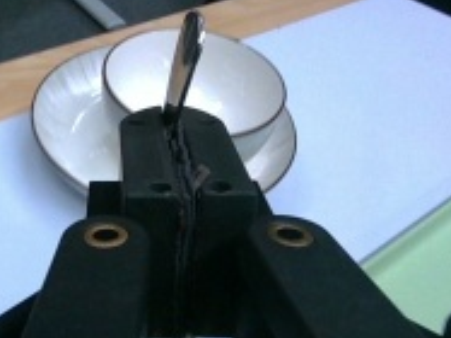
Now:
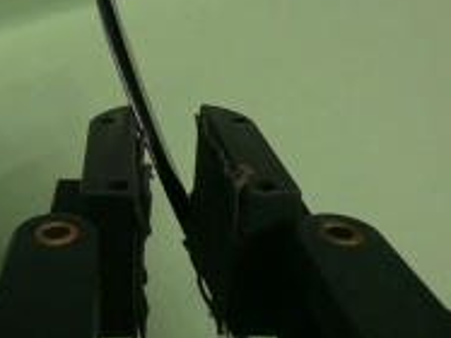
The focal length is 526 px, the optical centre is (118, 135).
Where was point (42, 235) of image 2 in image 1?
on the gripper
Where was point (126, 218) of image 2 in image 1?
on the gripper
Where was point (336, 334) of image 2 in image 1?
on the gripper
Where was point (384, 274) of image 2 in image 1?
on the gripper
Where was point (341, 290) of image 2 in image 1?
on the gripper
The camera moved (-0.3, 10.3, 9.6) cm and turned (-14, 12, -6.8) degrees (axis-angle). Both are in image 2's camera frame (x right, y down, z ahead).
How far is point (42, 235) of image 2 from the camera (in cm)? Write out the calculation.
Match in image 1: it moves with the camera, so can't triangulate
Depth by eye ≈ 7.2 cm
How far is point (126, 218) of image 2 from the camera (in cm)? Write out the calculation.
Match in image 1: it moves with the camera, so can't triangulate
Depth by eye ≈ 7.8 cm
